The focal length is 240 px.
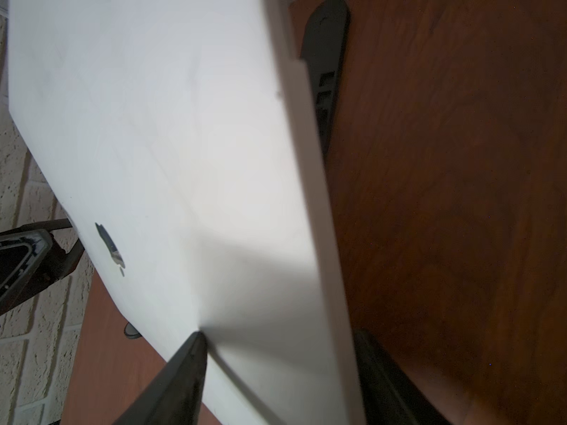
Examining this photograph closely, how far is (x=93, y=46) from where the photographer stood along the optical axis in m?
0.070

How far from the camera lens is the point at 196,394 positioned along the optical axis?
80mm

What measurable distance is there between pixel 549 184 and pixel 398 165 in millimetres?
52

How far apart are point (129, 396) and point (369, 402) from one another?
33.5 centimetres

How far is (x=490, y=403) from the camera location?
0.087 metres

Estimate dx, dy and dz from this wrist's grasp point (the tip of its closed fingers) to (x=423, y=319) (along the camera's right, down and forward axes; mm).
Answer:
(60, -6, 8)

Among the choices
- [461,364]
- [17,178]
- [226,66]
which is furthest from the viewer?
[17,178]

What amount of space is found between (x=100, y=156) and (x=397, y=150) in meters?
0.136

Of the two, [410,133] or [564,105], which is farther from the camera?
[410,133]

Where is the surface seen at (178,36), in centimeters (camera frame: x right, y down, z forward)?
(-2.0, -3.2, 4.6)

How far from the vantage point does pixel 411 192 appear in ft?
0.372

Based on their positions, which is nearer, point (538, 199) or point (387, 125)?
point (538, 199)

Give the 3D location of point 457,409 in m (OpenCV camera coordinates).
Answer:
(0.067, 0.071, 0.093)

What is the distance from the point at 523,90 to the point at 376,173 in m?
0.060

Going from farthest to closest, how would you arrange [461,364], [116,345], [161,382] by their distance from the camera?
[116,345] → [461,364] → [161,382]

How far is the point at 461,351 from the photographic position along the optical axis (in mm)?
94

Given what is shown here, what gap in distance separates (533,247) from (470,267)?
0.78 inches

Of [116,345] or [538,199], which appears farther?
[116,345]

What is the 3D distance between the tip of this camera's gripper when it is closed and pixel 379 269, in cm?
5.7

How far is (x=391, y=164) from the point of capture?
0.121 metres

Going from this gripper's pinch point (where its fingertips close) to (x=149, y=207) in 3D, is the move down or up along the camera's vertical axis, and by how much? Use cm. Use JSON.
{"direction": "up", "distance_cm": 5.1}

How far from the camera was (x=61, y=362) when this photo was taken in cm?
51.3

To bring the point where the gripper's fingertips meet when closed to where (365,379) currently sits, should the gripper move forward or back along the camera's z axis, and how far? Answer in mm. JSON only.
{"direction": "back", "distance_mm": 18}

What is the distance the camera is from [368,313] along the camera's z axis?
11.9cm

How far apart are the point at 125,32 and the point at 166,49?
17 mm

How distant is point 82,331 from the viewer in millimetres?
458

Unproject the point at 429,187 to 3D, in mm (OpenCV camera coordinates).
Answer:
(66, -11, 109)
